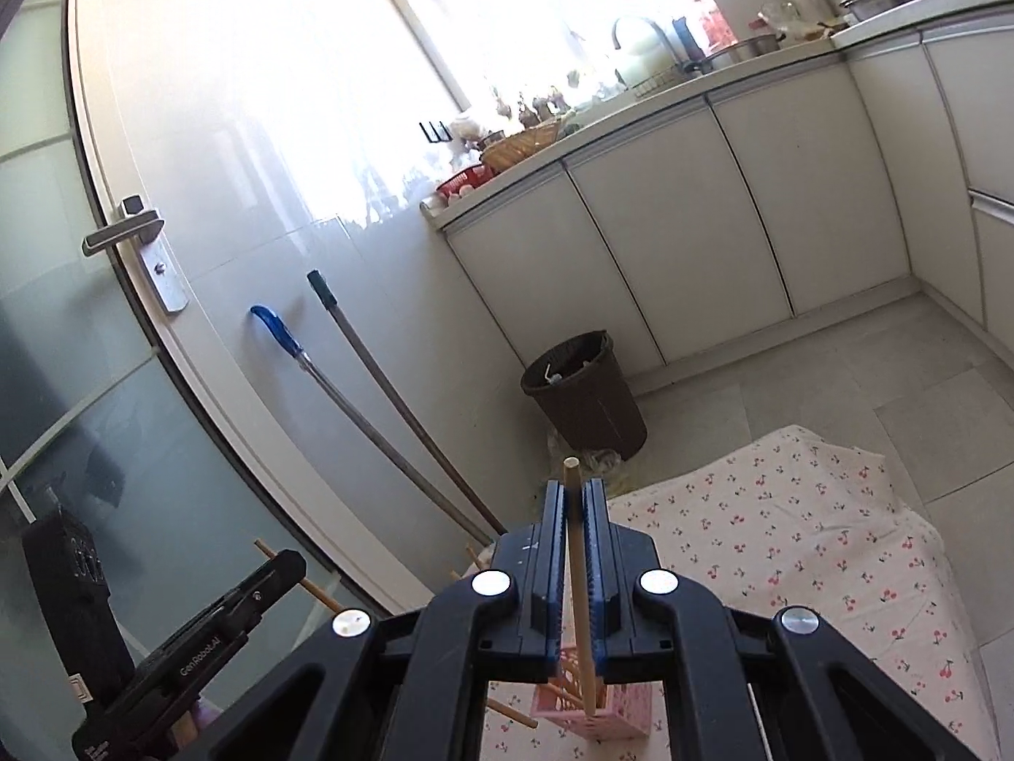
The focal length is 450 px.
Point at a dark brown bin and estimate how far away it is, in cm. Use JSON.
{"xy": [589, 404], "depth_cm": 107.1}
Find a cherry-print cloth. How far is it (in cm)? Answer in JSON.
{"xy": [792, 520], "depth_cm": 45.2}
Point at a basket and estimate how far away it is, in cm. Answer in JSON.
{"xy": [504, 154], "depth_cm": 114.2}
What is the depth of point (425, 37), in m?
1.407
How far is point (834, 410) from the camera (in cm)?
90.6
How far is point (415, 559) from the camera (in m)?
0.742
